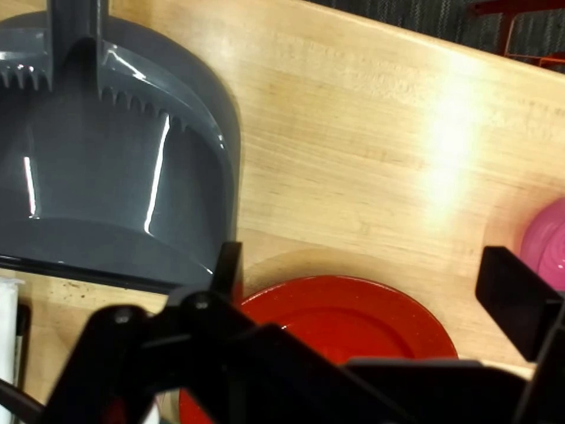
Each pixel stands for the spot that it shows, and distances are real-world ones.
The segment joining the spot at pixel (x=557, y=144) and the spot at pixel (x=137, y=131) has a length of 34.4 cm.
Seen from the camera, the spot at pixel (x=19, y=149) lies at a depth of 33.0 cm.
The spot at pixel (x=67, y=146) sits 33.2 cm from the camera.
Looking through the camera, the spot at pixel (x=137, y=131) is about 33.2 cm away.
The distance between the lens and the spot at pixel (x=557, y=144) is 36.3 cm.
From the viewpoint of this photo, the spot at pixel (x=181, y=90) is 26.0 cm away.
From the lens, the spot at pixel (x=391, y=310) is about 38.1 cm away.
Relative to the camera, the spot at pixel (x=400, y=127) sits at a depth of 35.1 cm.
